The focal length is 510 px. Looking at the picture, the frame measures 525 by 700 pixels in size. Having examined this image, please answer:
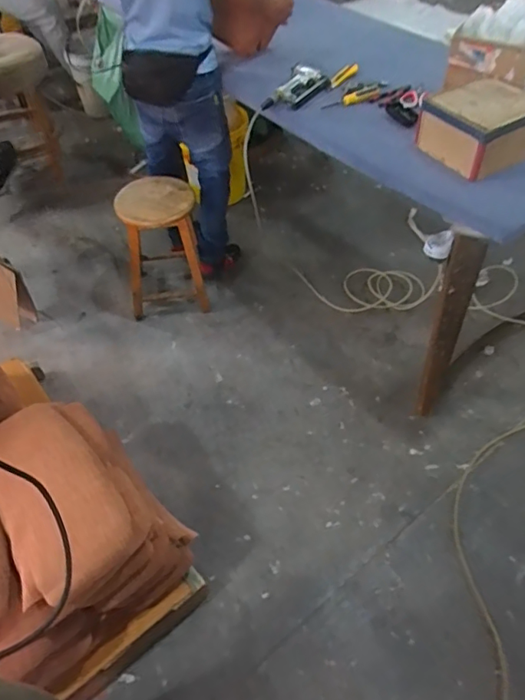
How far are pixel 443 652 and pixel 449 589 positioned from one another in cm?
15.1

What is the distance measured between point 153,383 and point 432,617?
1.134m

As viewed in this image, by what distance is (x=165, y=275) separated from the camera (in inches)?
83.04

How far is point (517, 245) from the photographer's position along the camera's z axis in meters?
2.152

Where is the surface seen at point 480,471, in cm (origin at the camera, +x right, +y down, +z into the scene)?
(66.1, 36.8, 155.7)

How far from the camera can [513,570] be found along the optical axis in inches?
54.24

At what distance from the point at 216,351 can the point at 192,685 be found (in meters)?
1.028

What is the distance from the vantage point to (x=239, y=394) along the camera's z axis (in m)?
1.729

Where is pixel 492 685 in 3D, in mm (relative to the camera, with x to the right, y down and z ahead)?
(539, 786, 1206)

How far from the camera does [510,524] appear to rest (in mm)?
1457

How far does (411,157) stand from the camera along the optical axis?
1353mm

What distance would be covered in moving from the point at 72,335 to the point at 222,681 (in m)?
1.266

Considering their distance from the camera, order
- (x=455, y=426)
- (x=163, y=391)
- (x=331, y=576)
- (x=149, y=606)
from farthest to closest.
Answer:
(x=163, y=391) > (x=455, y=426) > (x=331, y=576) > (x=149, y=606)

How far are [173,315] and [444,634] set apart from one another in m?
1.332

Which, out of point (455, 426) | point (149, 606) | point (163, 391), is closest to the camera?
point (149, 606)

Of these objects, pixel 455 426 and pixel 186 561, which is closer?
pixel 186 561

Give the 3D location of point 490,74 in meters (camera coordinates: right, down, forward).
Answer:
(0.565, -0.681, 1.272)

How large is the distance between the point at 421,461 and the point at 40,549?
3.557 ft

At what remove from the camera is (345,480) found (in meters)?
1.536

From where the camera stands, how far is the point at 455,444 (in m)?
1.609

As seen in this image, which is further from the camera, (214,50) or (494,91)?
(214,50)

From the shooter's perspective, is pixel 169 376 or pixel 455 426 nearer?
pixel 455 426

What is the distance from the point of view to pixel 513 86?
1.225m
